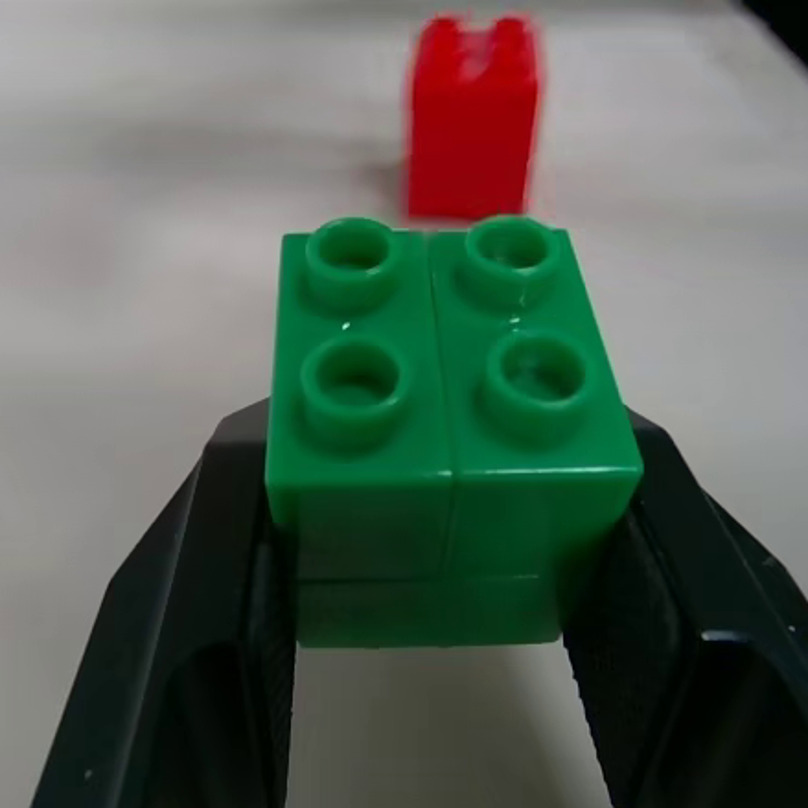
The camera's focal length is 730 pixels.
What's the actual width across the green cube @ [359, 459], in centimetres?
Roughly 1.6 cm.
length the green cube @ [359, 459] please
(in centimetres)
Roughly 3.9 cm.
